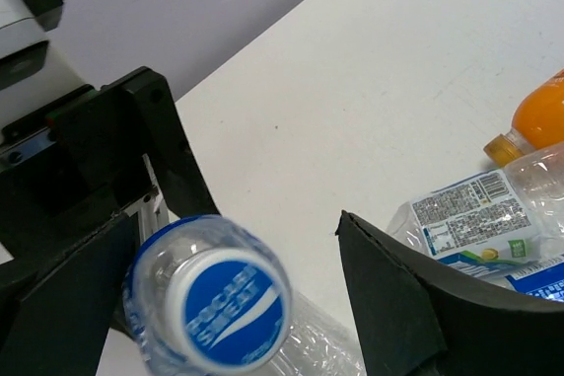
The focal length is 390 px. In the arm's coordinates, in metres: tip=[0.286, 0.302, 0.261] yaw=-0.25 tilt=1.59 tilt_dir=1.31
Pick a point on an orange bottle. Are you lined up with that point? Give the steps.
Orange bottle: at (539, 121)
Where the gripper would land if lowered straight down: (402, 368)
Error right in the picture: about 0.158 m
Error up in the picture: about 0.144 m
Picture right, in the arm's axes = (cos(yaw), sin(yaw)) = (cos(-0.25), sin(-0.25)) = (0.969, -0.247)
Picture up, in the arm's axes = (-sin(yaw), cos(yaw)) = (0.247, 0.969)
Move = error right * picture right + error up * picture up = 0.158 * (0.969, -0.247) + 0.144 * (0.247, 0.969) = (0.189, 0.101) m
New position = tip + move = (0.286, 0.302) + (0.189, 0.101) = (0.475, 0.403) m
Distance to move = sqrt(0.189^2 + 0.101^2) = 0.214 m
Lined up (within 0.02 m)? 0.214 >= 0.02, so no
